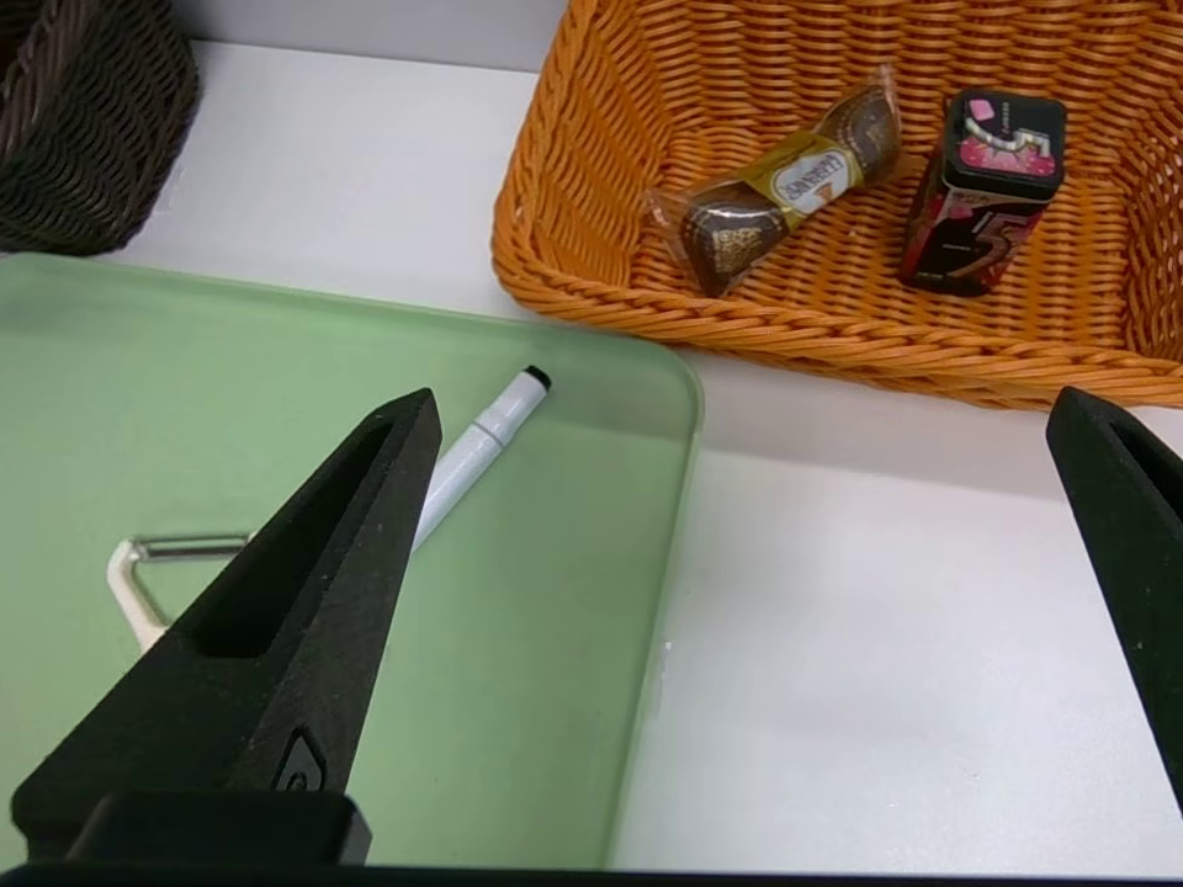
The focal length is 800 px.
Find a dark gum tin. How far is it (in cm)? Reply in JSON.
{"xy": [986, 184], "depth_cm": 29.6}
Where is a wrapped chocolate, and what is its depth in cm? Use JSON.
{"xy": [783, 184], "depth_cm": 34.9}
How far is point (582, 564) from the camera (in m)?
0.338
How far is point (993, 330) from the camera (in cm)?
36.2
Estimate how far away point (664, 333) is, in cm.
28.5
